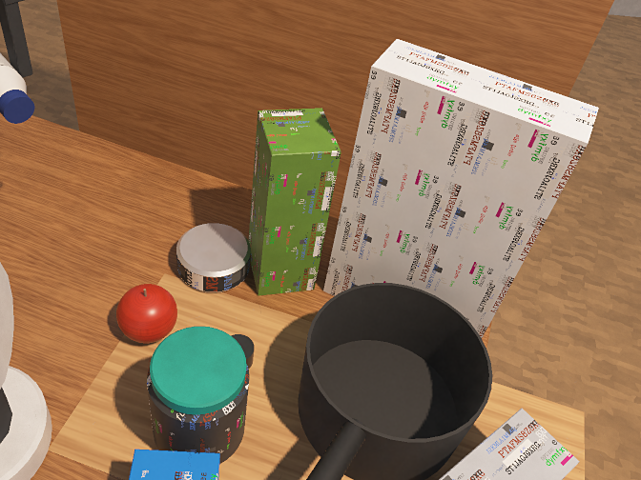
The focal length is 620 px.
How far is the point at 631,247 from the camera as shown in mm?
1894

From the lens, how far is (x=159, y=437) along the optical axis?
1.768ft

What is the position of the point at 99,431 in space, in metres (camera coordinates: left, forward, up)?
(0.206, 0.574, -0.179)

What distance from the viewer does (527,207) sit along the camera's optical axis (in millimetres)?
540

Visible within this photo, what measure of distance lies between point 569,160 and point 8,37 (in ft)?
1.699

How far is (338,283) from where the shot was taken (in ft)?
2.331

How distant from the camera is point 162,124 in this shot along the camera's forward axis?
3.587 feet

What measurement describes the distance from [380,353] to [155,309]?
0.243 metres

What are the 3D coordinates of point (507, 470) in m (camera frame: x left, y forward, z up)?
(-0.156, 0.523, -0.192)

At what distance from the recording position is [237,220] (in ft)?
2.608

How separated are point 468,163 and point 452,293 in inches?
6.26

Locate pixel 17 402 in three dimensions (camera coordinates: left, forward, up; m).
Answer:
(0.270, 0.547, -0.145)

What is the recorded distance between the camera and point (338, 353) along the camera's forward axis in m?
0.667

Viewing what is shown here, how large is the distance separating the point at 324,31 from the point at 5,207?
0.484 m

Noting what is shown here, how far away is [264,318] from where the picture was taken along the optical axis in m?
0.692

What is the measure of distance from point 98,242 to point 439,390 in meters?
0.428

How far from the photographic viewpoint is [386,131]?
21.87 inches
